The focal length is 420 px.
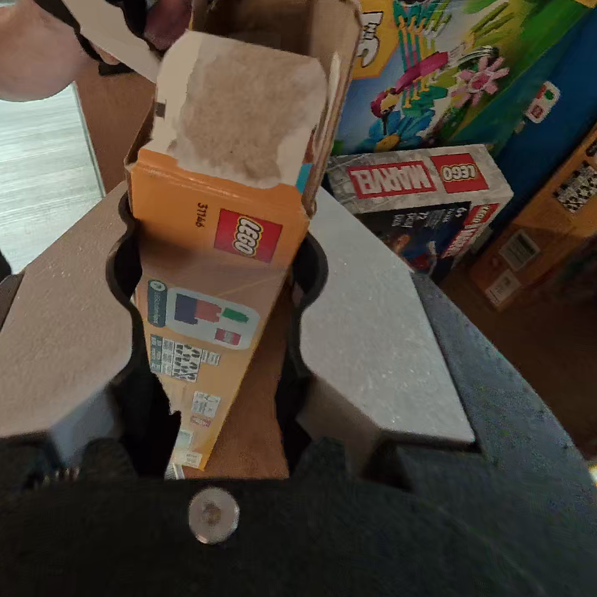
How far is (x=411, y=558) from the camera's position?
0.055m

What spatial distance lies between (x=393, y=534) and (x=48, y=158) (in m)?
2.466

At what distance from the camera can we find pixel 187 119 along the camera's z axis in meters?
0.083

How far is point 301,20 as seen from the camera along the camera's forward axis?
143mm

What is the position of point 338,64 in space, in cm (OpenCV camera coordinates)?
(0.8, -5.1, 8.6)

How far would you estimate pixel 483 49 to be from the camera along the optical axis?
262 mm

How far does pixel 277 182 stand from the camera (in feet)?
0.295

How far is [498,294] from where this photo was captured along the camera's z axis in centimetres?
41.5

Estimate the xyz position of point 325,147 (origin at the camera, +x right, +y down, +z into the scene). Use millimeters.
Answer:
(5, -35, 93)

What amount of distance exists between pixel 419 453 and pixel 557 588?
0.058 feet

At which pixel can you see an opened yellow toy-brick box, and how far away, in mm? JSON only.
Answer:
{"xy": [222, 242], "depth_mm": 104}

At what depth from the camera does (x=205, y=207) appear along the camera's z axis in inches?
3.68

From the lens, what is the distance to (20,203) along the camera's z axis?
1.790 m
